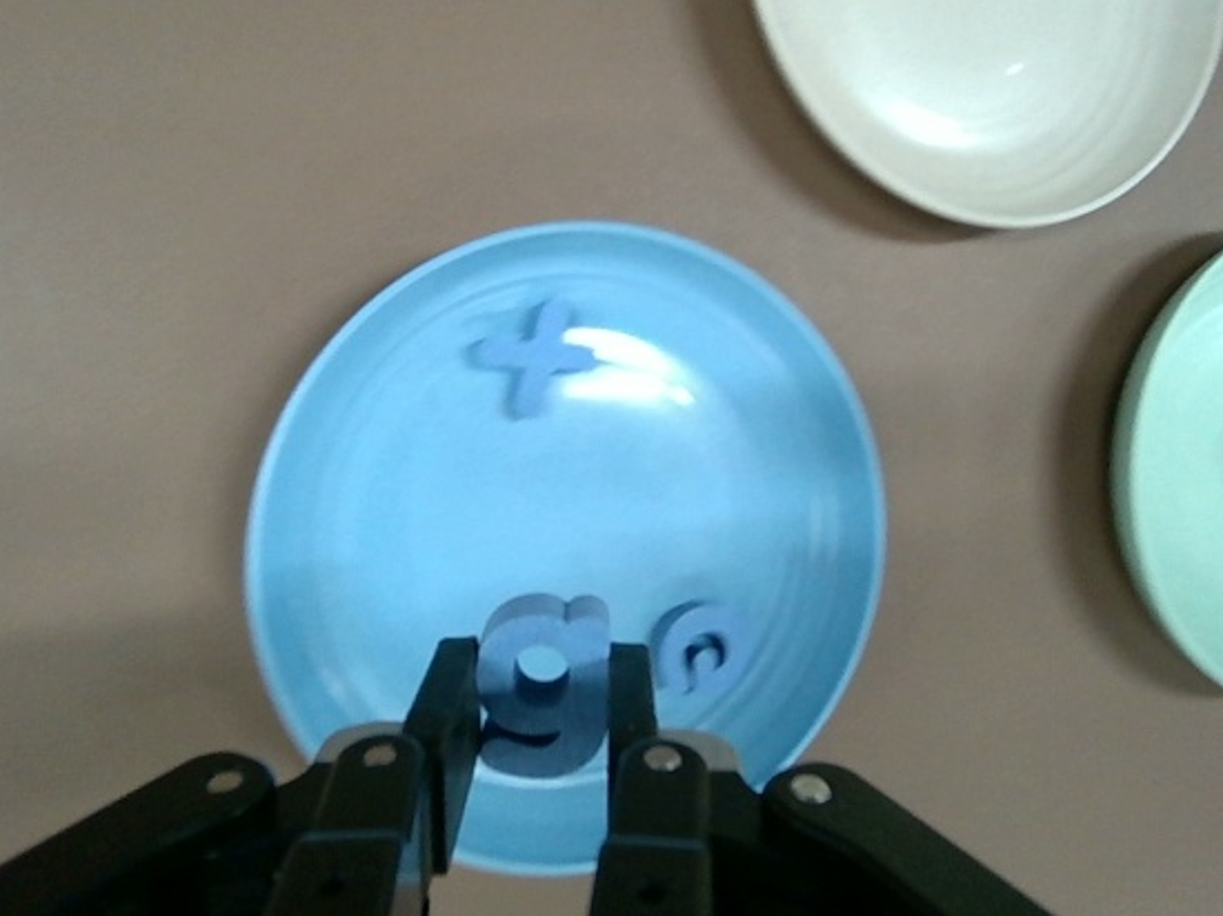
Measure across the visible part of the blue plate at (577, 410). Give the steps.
True span: about 19.4 cm
Edges: (261, 474), (884, 517)
Apparent span = sqrt((884 - 261)^2 + (517 - 474)^2) = 624 px
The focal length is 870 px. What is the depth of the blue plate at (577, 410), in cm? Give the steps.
Distance from the camera = focal length * true span / apparent span = 870 * 19.4 / 624 = 27.0 cm
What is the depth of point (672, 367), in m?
0.29
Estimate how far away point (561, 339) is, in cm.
27.2
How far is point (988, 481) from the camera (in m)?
0.33
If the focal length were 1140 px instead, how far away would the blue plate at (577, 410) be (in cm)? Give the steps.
Distance from the camera = focal length * true span / apparent span = 1140 * 19.4 / 624 = 35.4 cm
